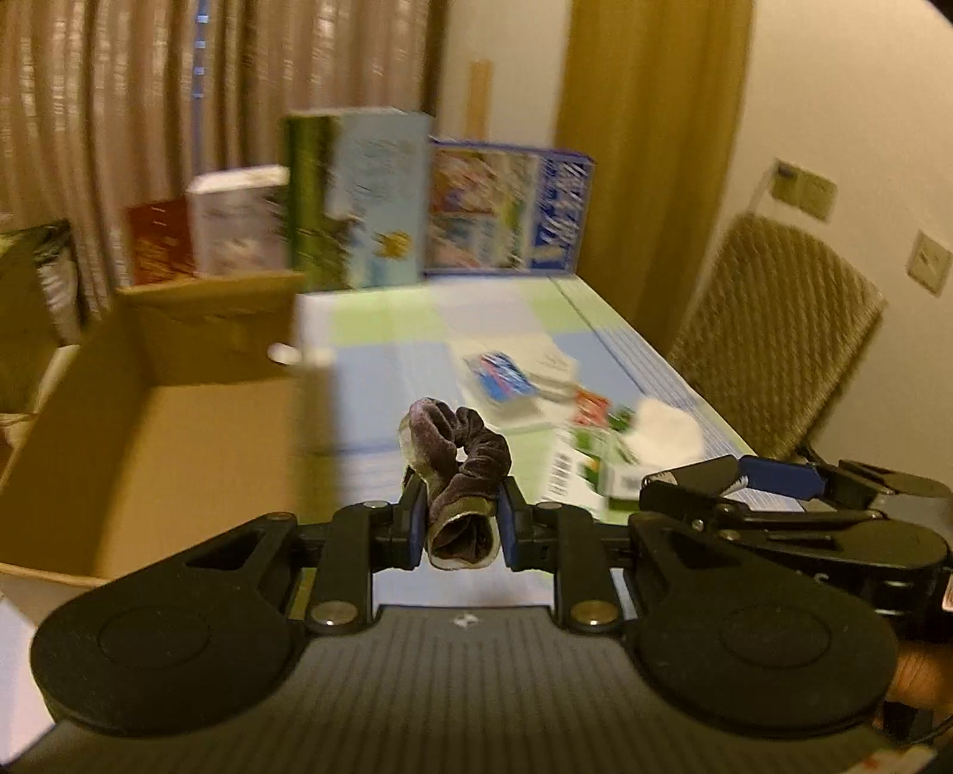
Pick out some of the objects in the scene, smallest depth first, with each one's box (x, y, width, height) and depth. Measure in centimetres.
open cardboard box: [0, 273, 301, 350], 38.7 cm
white cloth: [621, 397, 84, 75], 41.7 cm
blue plastic packet: [465, 352, 72, 56], 46.9 cm
small red packet: [571, 388, 40, 41], 47.1 cm
white box: [187, 165, 101, 111], 53.2 cm
beige curtain: [558, 0, 194, 352], 70.5 cm
woven beige chair: [668, 213, 218, 246], 75.5 cm

